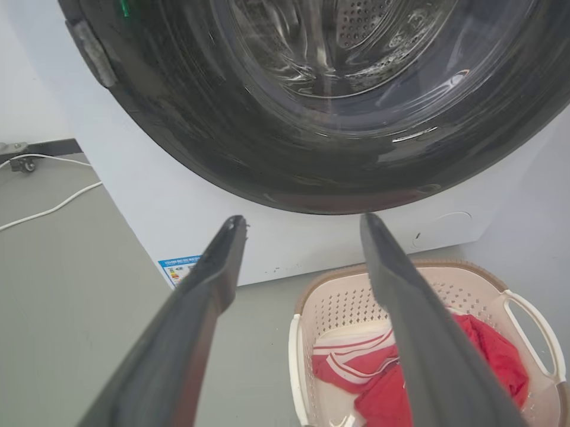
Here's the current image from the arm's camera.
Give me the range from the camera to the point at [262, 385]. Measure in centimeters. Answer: Close to 46.5 centimeters.
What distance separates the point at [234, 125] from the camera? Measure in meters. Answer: Maybe 0.285 meters.
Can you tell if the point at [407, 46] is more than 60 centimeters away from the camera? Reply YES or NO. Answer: NO.
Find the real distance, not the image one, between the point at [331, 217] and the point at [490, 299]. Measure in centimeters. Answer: That's roughly 26.2 centimeters.
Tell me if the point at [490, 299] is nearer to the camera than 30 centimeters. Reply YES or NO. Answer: NO.
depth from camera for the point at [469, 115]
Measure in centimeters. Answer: I'd say 31.3 centimeters.
